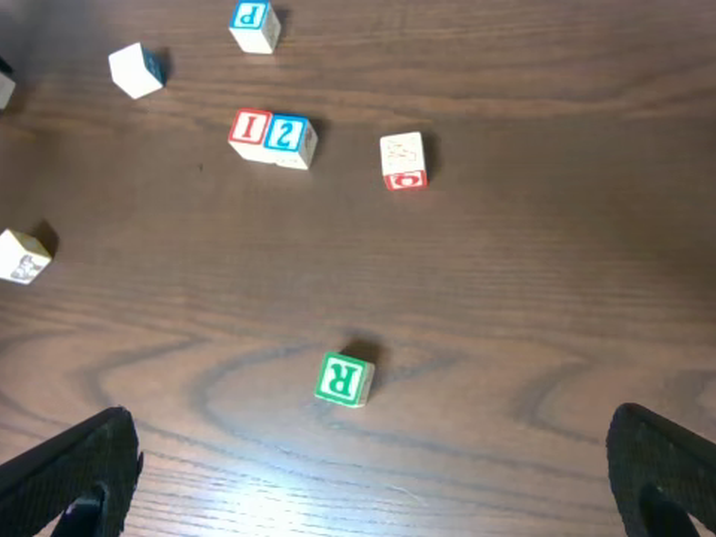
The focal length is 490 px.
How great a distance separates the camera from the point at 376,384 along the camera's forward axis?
1.111ft

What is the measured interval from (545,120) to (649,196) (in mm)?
92

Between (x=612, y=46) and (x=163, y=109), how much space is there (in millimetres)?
379

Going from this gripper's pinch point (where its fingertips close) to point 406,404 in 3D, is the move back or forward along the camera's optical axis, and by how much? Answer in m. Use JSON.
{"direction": "forward", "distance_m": 0.236}

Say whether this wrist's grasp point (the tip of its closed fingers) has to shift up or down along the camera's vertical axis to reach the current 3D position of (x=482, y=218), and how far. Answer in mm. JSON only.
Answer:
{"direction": "up", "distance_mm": 71}

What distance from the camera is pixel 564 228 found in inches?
13.28

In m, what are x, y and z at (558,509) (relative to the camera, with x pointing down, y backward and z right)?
(0.149, -0.296, 0.124)

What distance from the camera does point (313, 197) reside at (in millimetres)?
384

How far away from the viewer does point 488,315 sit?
0.334 m

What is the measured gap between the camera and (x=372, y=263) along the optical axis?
1.184 feet

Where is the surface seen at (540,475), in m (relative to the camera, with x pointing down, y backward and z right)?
(0.130, -0.303, 0.116)

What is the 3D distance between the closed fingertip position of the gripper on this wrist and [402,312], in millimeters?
254

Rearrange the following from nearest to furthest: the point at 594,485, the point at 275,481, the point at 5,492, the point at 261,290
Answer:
1. the point at 5,492
2. the point at 594,485
3. the point at 275,481
4. the point at 261,290

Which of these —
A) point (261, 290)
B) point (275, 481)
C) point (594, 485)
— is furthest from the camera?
point (261, 290)

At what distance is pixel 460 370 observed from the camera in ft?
1.079

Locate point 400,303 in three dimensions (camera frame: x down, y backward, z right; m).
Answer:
(0.025, -0.349, 0.031)

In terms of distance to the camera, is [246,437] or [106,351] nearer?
[246,437]

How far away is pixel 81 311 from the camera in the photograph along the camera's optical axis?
1.326 feet

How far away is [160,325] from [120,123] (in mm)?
198

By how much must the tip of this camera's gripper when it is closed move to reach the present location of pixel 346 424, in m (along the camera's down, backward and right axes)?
(0.074, -0.241, -0.009)

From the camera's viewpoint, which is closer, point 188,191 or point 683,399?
point 683,399

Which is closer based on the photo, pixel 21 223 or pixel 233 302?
pixel 233 302

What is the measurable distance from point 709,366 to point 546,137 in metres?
0.187

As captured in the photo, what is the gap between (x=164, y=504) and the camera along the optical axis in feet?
1.147

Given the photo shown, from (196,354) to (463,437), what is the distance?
20.6 centimetres

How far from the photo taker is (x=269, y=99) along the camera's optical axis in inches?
16.39

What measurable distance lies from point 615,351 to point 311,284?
0.215 meters
